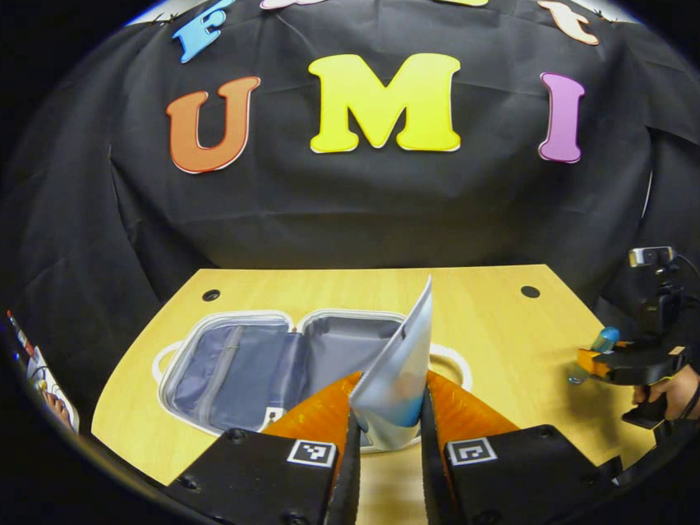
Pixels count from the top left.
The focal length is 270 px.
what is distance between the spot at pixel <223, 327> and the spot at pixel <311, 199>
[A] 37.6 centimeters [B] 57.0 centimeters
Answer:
A
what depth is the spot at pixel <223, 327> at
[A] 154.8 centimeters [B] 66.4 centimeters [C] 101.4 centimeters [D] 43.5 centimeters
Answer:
D
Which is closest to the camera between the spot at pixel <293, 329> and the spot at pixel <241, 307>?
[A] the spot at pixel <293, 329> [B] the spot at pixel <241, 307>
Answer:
A
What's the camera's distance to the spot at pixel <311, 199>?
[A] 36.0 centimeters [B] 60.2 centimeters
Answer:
B
